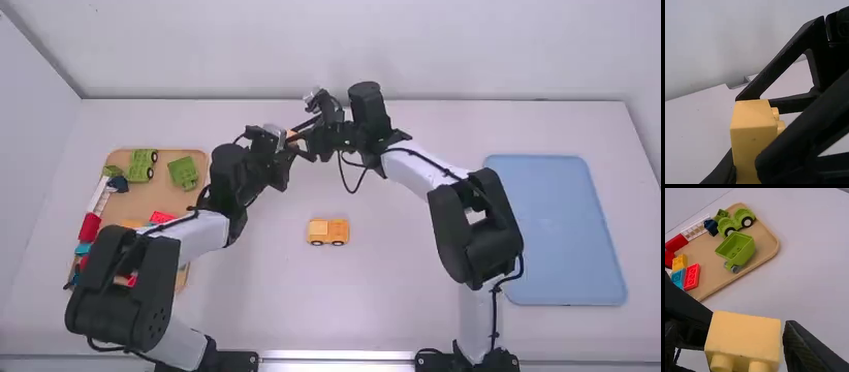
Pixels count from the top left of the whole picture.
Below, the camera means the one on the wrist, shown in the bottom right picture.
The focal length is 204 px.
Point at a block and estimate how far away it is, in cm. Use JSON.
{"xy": [743, 336], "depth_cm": 8.9}
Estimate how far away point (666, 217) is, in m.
0.705
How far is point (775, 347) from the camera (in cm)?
8.5
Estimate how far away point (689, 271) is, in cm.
47.8
